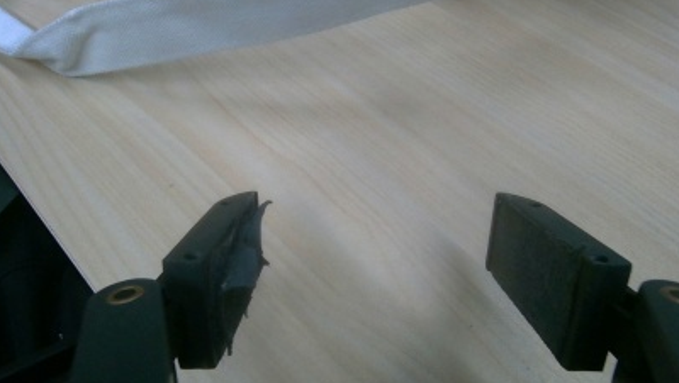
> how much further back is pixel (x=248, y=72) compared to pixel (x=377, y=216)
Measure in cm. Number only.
2.7
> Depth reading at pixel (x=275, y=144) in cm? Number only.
13.9
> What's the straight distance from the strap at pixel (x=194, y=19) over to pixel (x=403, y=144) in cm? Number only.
8.8
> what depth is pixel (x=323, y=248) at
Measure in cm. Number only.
12.3
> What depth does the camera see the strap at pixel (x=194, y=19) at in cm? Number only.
13.2
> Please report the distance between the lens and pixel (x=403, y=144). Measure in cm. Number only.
13.8
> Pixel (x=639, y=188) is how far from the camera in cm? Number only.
13.0
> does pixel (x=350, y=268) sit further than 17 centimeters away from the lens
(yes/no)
No
